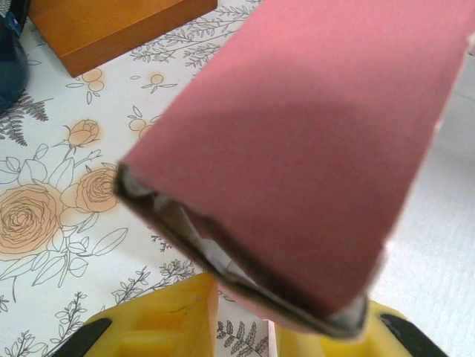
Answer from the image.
> Which side of the image would the wooden block @ (x=87, y=33) move toward on its way to the dark blue mug @ (x=13, y=62), the left or the right?
left
> Looking at the photo, should the gripper move up or down to increase its distance from the dark blue mug @ (x=13, y=62)?
down
